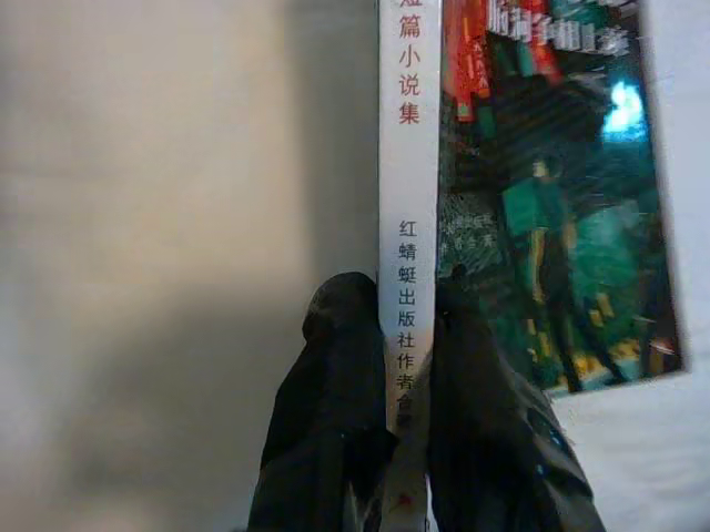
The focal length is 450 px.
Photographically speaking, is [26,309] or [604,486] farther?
[604,486]

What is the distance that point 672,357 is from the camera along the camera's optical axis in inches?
6.75

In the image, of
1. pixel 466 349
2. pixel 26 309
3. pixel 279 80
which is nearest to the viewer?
pixel 466 349

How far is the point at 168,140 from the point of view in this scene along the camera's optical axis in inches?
5.78

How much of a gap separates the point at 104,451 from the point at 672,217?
206mm

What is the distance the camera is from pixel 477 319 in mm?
77

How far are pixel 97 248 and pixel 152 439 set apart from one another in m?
0.059

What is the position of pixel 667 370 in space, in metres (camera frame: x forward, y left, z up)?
(0.171, -0.116, -0.039)

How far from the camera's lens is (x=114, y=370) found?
0.130 m

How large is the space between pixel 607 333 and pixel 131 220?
6.58 inches

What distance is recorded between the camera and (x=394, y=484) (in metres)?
0.079

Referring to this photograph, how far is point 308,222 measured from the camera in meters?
0.150

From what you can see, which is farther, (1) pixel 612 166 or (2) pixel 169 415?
(1) pixel 612 166

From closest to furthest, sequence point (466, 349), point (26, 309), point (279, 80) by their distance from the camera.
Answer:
point (466, 349), point (26, 309), point (279, 80)

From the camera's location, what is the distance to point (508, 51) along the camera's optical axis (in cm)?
14.8

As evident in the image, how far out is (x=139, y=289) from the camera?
136 mm

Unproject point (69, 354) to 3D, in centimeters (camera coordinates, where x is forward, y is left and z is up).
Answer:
(12.8, 8.2, -2.5)

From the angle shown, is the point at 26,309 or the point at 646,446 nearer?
the point at 26,309

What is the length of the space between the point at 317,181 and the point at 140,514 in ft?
0.366

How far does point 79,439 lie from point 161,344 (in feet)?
0.107

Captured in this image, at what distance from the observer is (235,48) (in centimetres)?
15.1

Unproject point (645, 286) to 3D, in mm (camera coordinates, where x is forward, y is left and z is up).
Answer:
(168, -106, -7)

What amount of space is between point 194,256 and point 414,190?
9.0 centimetres
